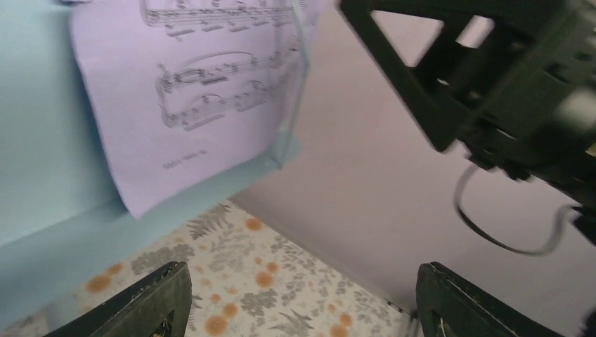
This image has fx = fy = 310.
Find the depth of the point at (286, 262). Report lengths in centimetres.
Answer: 75
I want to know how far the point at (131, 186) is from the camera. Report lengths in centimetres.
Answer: 14
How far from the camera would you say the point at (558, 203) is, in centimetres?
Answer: 54
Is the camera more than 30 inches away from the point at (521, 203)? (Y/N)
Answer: N
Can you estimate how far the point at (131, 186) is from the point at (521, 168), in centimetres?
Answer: 20
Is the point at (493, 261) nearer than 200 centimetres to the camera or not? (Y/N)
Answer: Y
